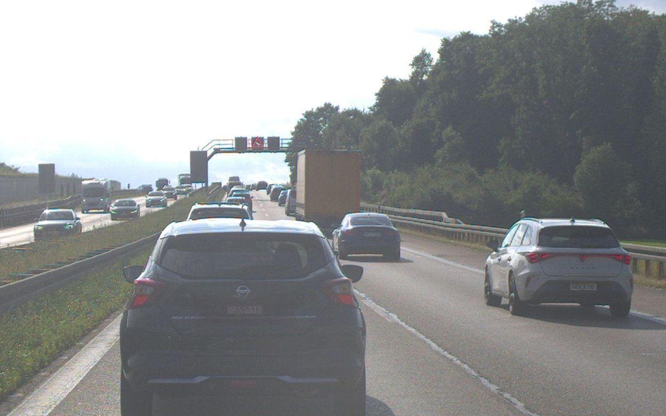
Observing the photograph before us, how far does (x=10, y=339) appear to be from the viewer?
15706 millimetres

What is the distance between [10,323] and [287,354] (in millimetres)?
4818

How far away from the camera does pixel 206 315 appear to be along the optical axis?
12.3 m

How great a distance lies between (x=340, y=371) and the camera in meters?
12.2

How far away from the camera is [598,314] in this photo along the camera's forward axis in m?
27.5

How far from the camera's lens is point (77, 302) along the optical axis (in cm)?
2356

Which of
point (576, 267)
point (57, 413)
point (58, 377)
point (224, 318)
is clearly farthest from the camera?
point (576, 267)

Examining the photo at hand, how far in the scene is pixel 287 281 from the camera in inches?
484

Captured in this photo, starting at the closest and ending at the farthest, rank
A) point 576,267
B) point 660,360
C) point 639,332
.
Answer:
1. point 660,360
2. point 639,332
3. point 576,267

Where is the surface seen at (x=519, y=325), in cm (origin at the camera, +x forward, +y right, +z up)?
(2513, 257, -161)

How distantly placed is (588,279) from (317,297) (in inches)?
554

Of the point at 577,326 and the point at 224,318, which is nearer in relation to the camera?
the point at 224,318

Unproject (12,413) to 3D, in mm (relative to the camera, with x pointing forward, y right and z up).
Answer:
(13763, -2434, -1548)

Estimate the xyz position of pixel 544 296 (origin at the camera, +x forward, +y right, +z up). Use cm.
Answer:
(2621, 303, -125)

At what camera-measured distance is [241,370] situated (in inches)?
480

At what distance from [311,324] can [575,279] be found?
14.1 meters

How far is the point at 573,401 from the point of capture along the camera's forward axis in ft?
49.2

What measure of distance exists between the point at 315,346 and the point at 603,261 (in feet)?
46.8

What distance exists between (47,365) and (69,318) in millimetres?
3952

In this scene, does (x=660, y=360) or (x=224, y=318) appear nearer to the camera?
(x=224, y=318)

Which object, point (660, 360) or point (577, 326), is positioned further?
point (577, 326)

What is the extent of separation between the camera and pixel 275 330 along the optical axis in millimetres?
12235

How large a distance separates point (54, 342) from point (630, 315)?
1161cm
